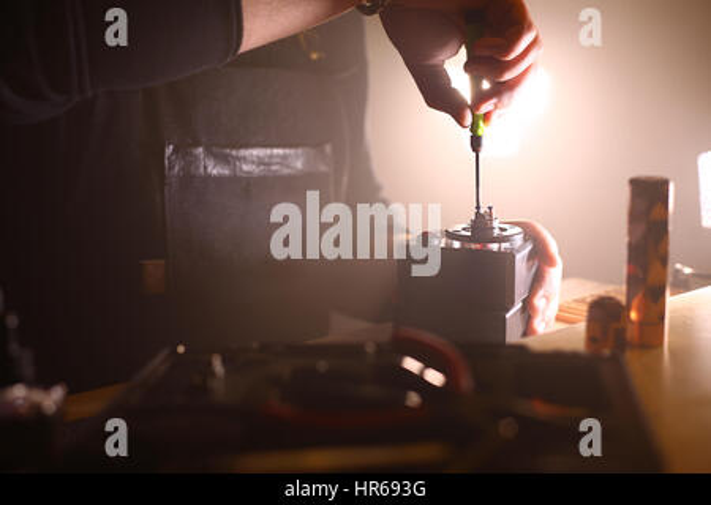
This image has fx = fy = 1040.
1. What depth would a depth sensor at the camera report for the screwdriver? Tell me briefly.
Somewhere near 64.7 cm.
